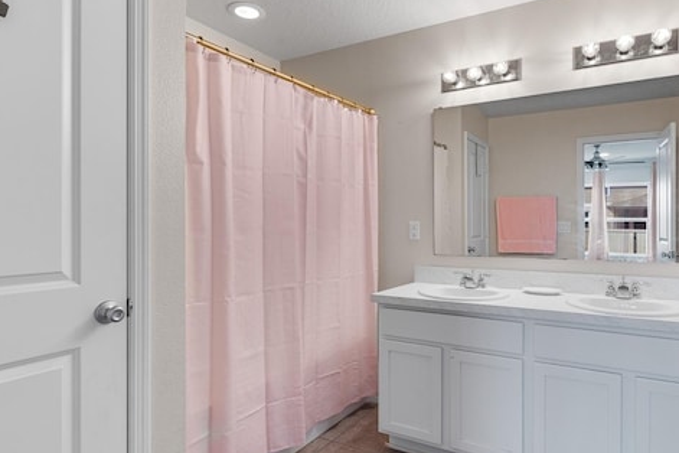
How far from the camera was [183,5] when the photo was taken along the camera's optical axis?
135cm

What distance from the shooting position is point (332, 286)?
241cm

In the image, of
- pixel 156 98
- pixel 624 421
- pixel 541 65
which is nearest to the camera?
pixel 156 98

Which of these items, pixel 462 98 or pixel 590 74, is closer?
pixel 590 74

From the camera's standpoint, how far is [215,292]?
1.79 m

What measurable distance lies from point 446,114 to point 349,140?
2.06 ft

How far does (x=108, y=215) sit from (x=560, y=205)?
208 cm

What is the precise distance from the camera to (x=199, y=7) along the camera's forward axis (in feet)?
8.05

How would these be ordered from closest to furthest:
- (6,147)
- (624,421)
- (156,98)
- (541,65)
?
(6,147)
(156,98)
(624,421)
(541,65)

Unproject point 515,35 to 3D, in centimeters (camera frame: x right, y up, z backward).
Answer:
(103, 112, -226)

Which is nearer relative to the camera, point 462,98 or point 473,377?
point 473,377

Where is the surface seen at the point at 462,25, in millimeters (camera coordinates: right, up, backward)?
(768, 1250, -2432)

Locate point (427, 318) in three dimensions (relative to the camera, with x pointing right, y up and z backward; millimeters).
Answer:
(442, -450, -1980)

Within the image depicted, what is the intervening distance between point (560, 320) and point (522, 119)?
119cm

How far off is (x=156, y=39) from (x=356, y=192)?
1500 mm

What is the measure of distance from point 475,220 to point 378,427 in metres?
1.32

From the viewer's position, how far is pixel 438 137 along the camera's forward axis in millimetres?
2519

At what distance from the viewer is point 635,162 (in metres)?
1.93

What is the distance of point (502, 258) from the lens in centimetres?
231

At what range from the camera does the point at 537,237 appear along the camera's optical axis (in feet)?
7.24

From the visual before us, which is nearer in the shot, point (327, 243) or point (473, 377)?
point (473, 377)

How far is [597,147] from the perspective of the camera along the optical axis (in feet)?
6.66

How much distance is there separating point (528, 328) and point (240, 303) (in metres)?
1.27
